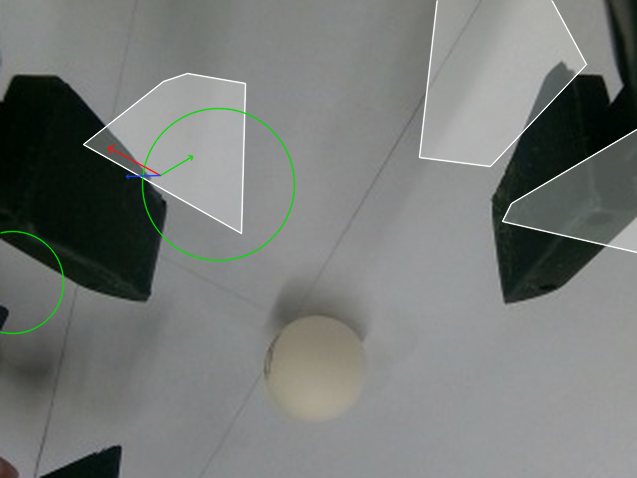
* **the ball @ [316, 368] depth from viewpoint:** 0.168 m.
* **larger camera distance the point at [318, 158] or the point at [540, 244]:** The point at [318, 158].
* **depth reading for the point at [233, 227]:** 0.184 m.
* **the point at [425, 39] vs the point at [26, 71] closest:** The point at [425, 39].
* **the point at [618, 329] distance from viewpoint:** 0.169 m.
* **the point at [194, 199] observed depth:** 0.181 m.
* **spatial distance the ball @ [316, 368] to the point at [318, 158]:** 0.074 m.
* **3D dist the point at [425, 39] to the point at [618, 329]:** 0.132 m.
